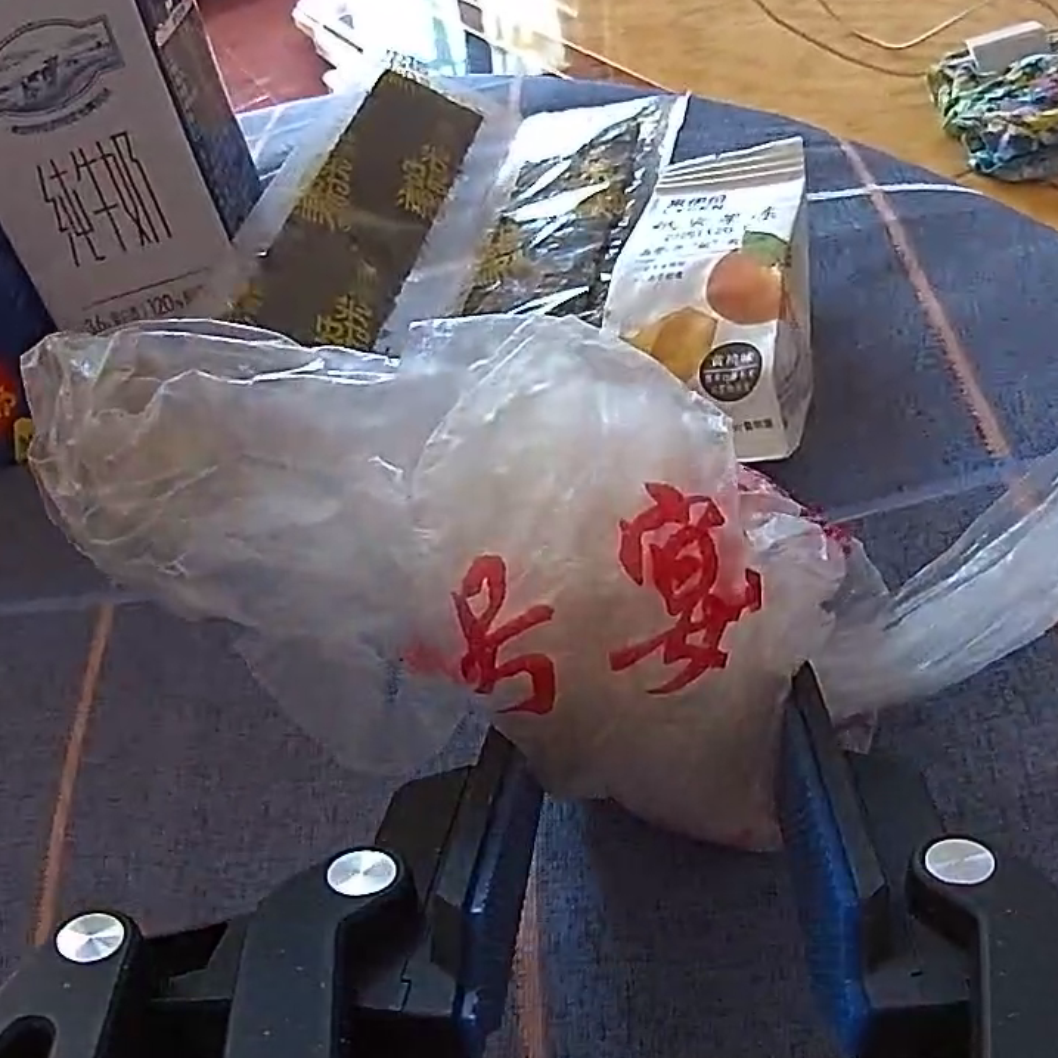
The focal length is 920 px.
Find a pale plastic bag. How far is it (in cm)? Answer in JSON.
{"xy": [514, 520], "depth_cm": 9.8}
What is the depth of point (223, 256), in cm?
18.6
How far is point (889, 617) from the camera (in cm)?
11.5
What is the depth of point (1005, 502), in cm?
15.0
